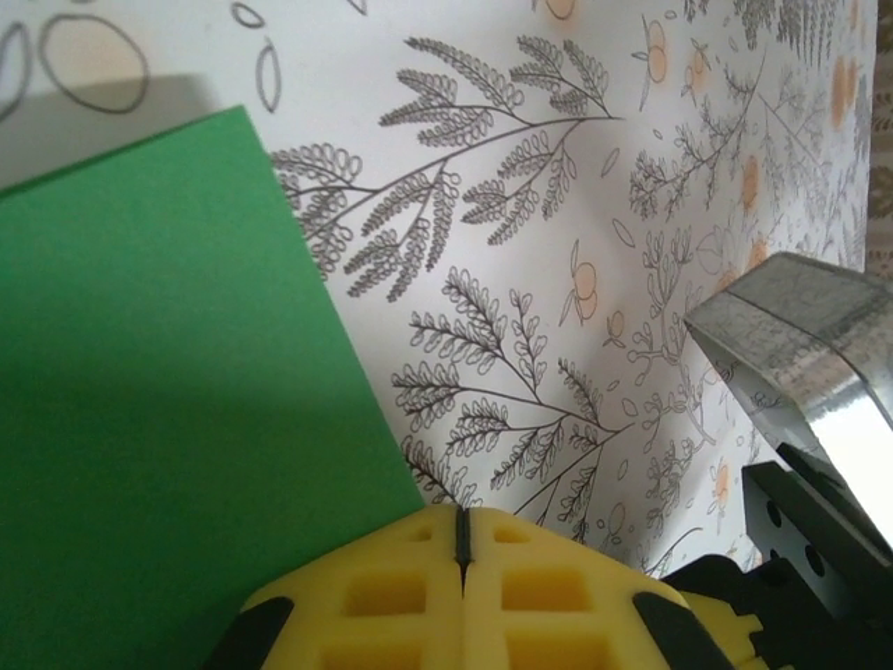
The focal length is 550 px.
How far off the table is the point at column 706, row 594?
3.0 centimeters

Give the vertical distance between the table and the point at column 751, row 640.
4.1 centimeters

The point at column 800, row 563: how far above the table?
4.4 centimeters

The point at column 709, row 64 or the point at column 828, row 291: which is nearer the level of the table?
the point at column 709, row 64

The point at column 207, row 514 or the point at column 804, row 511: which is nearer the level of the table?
the point at column 207, row 514

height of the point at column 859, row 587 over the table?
5.5 centimeters

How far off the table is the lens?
6.5 centimeters

